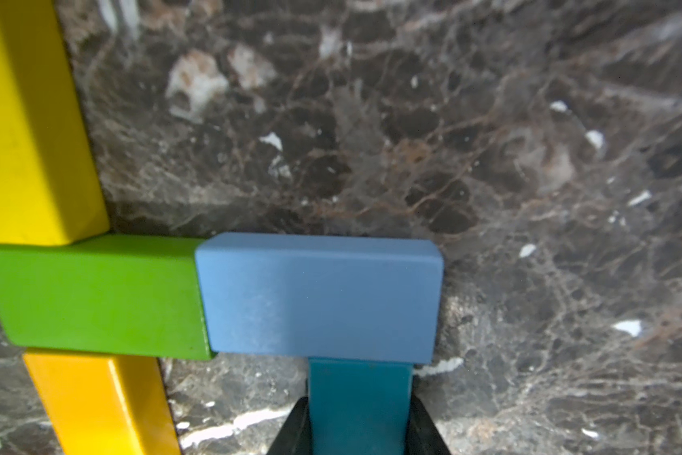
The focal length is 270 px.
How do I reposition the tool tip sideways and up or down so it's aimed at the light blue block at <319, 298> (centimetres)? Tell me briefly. About 0.9 cm to the left and 4.7 cm up.
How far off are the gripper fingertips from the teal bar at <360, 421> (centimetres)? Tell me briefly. About 1.7 cm.
